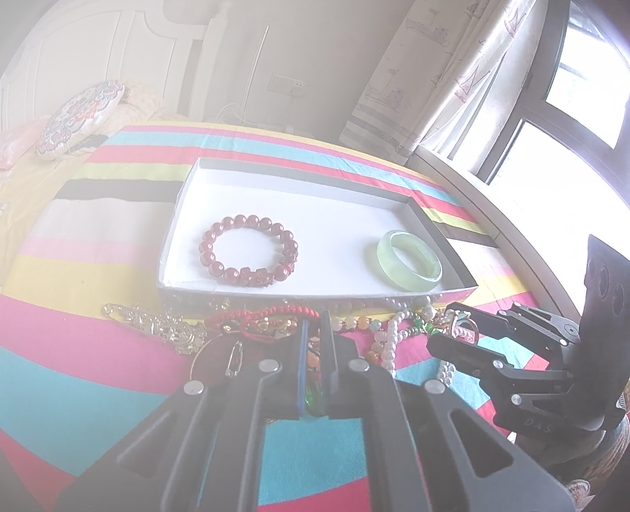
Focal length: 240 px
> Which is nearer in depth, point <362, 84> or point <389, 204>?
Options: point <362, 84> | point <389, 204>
point <389, 204>
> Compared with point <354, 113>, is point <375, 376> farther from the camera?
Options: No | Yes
No
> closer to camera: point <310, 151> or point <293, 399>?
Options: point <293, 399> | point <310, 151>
point <293, 399>
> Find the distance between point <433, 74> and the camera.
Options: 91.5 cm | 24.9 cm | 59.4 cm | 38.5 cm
59.4 cm
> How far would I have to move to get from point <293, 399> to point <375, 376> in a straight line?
2.8 cm.
